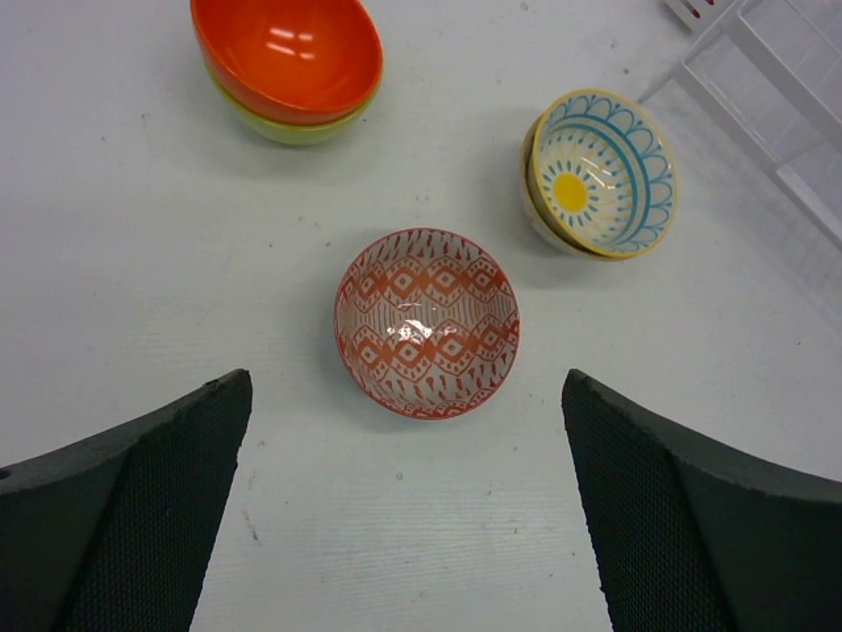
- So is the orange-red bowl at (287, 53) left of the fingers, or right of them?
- Left
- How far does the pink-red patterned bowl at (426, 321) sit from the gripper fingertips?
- 210 mm
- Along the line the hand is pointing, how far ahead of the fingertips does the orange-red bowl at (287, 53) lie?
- 277 mm
